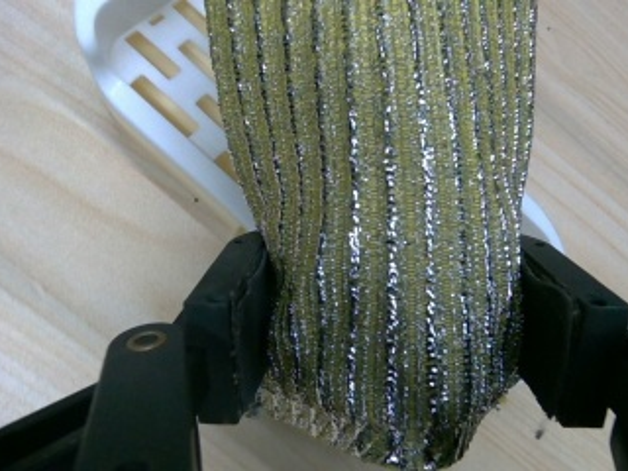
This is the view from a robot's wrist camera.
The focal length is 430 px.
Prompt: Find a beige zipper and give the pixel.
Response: not in view

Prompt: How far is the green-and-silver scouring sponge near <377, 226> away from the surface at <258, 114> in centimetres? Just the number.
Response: 2.9

